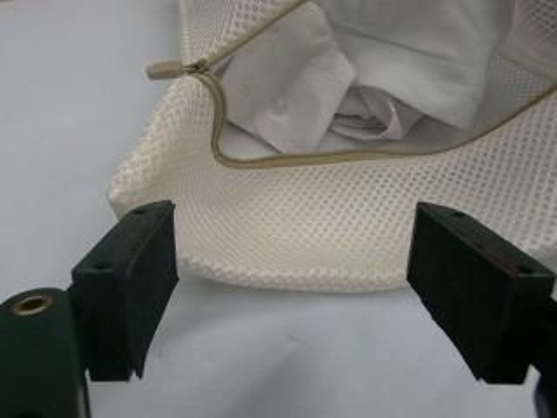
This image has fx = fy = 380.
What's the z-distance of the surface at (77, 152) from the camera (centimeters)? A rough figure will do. Approx. 21cm.
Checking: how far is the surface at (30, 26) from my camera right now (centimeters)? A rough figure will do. Approx. 31cm.
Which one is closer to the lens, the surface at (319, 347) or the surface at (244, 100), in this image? The surface at (319, 347).
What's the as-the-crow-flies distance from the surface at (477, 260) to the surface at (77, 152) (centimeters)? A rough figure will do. Approx. 21cm.
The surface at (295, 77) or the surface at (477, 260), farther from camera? The surface at (295, 77).
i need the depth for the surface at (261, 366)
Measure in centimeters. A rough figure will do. Approx. 14cm.
